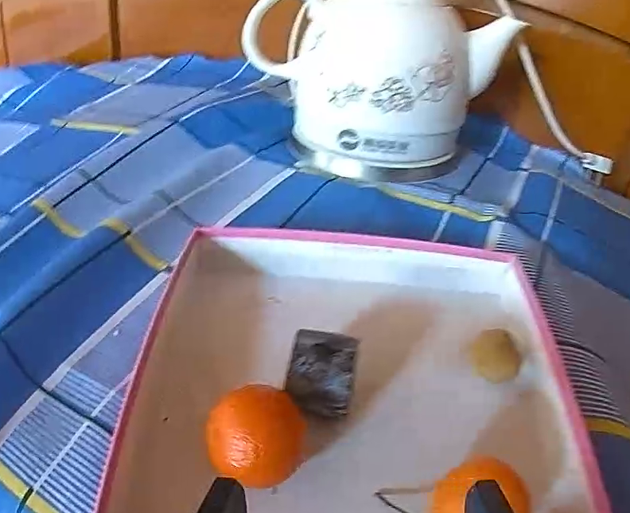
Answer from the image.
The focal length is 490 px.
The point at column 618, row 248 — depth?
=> ~353 mm.
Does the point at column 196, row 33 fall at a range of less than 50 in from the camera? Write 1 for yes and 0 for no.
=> 1
